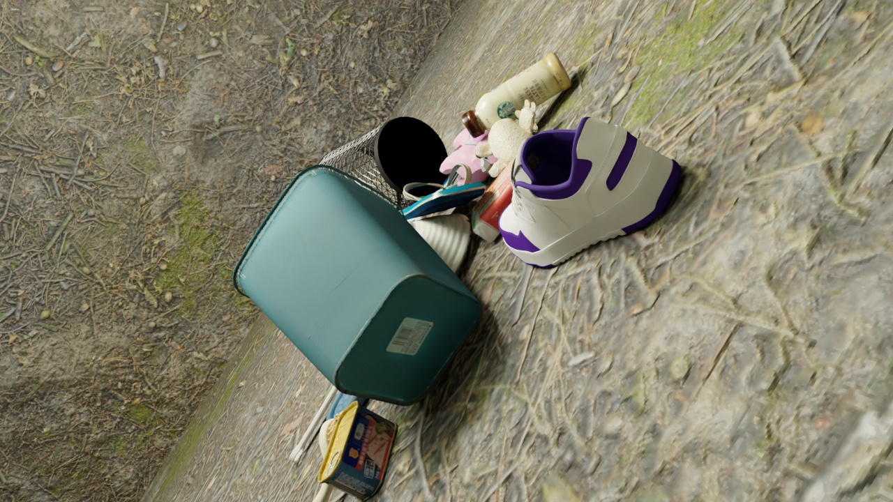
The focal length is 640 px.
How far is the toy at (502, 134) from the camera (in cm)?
89.5
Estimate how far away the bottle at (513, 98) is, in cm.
93.4
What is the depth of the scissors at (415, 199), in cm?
115.2
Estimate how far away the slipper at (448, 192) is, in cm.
94.5
